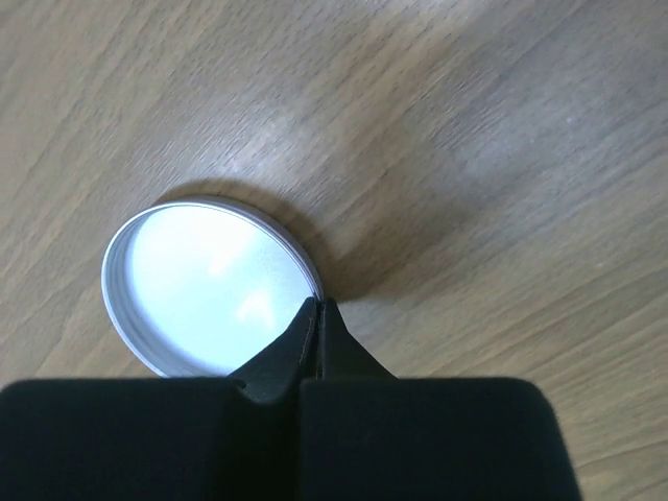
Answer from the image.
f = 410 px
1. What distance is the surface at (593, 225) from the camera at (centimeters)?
approx. 13.1 cm
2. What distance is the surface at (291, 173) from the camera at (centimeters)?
approx. 13.7 cm
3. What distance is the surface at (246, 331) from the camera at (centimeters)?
approx. 16.7 cm
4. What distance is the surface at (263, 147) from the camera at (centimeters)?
approx. 13.4 cm
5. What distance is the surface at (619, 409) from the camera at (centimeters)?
approx. 16.0 cm
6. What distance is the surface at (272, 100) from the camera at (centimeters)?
approx. 12.8 cm
